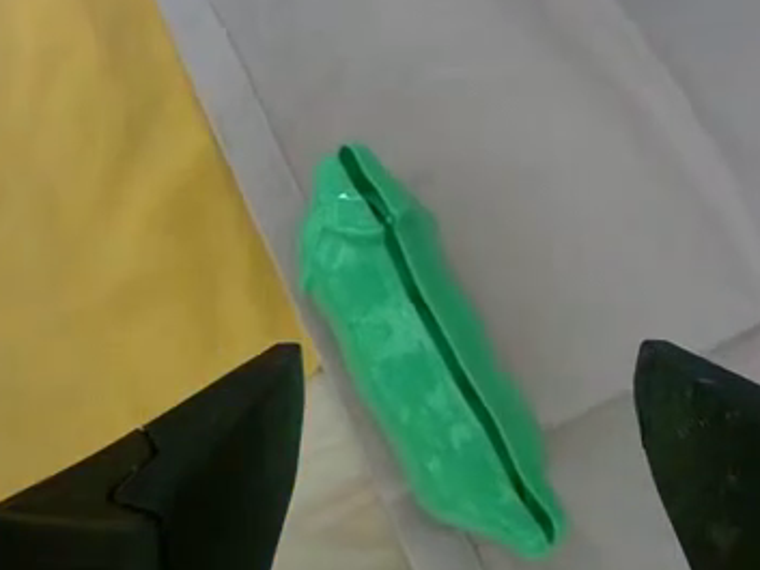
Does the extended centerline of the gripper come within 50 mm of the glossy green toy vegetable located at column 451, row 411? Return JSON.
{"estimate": true}
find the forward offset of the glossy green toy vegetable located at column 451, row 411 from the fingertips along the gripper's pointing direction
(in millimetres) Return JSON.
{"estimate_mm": 27}
